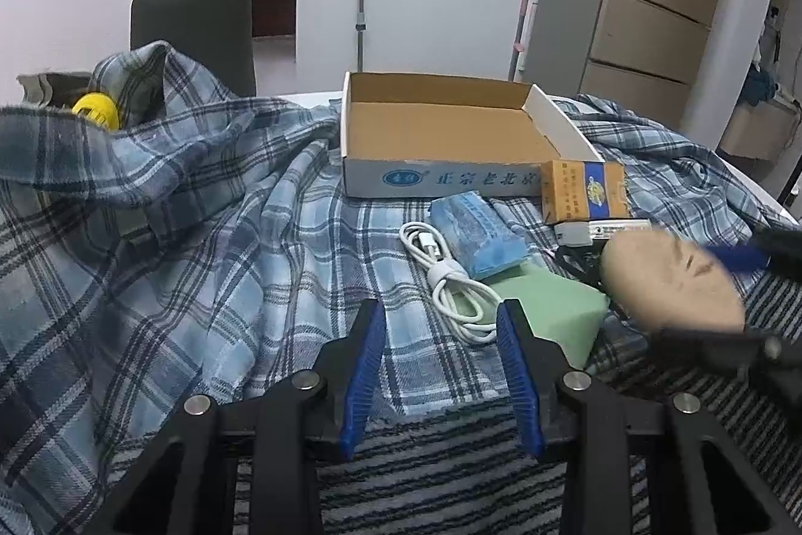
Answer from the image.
[request] Check whether the blue tissue pack measures more than 7.1 centimeters from side to side.
[reply] no
[request] Tell me the distance from the camera to the tall beige fridge. (in cm)
[reply] 96.1
[request] Looking at this photo, what's the depth of the blue tissue pack? (in cm)
[reply] 25.1
